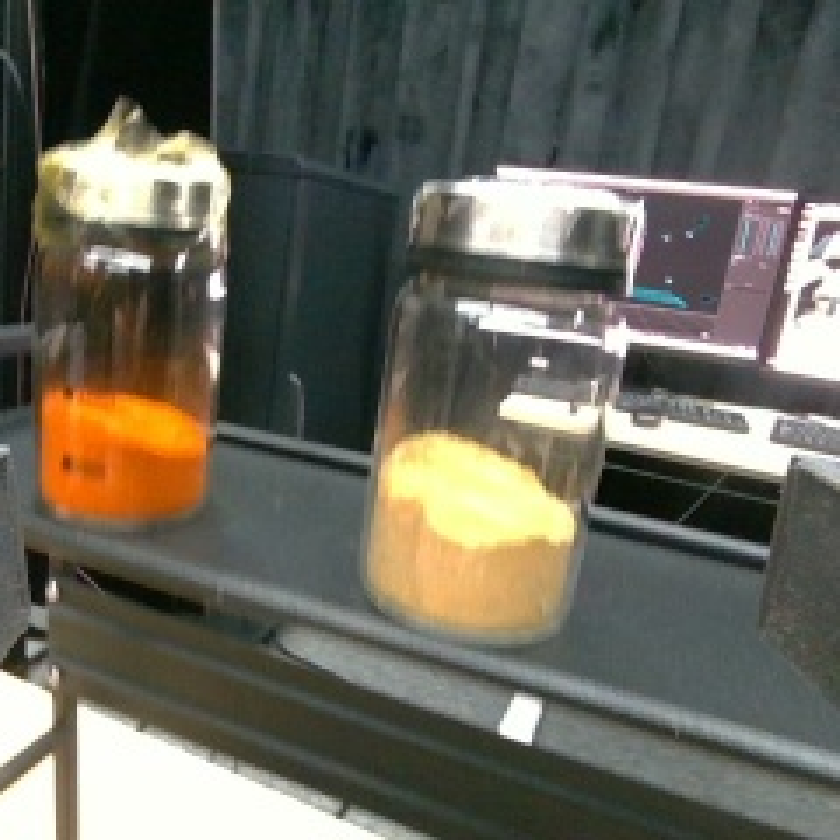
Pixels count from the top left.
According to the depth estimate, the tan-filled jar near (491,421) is 17 centimeters from the camera.
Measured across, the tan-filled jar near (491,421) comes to 5 centimeters.
